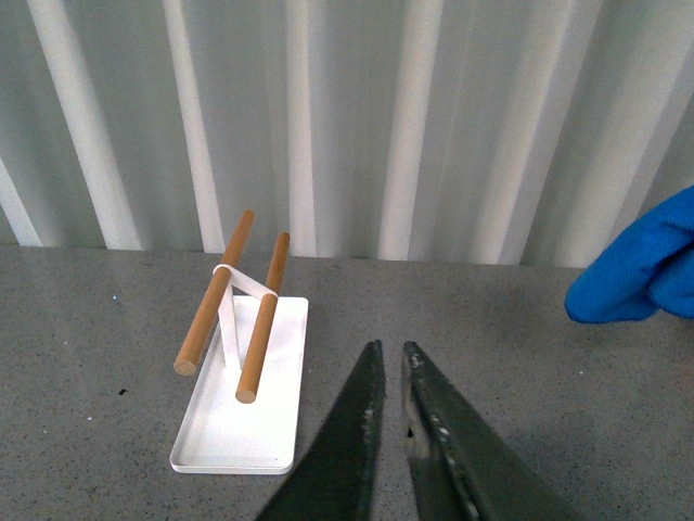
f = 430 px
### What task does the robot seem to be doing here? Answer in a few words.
Possibly hanging a cloth on a rack

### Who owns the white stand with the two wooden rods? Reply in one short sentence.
I can't tell who owns it from the photo.

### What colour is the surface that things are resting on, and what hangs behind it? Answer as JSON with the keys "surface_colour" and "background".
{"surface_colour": "dark grey", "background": "pale curtain"}

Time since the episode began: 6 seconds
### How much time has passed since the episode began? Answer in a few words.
6 seconds

### Taking the spot at (x=542, y=413) as the closer one, how much farther is the spot at (x=574, y=215)? Use mm. Roughly is fine. Digits only.
235

